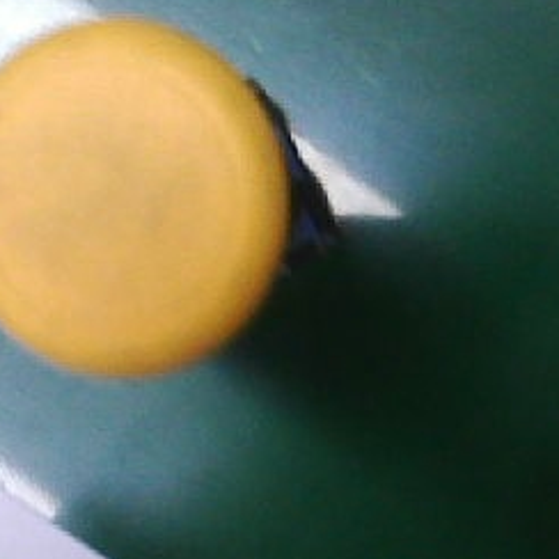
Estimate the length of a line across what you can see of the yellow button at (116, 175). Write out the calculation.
Actual span: about 3.0 cm
Edges: (116, 19), (116, 374)
Span in pixels = 374 - 19 = 355 px
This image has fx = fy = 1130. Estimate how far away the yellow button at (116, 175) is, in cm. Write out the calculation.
Distance = focal length * actual span / span in pixels = 1130 * 3.0 / 355 = 9.5 cm
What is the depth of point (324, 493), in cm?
19.8
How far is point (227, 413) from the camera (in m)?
0.20
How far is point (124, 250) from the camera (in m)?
0.09
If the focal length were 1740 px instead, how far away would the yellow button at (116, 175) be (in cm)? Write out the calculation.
Distance = focal length * actual span / span in pixels = 1740 * 3.0 / 355 = 14.7 cm
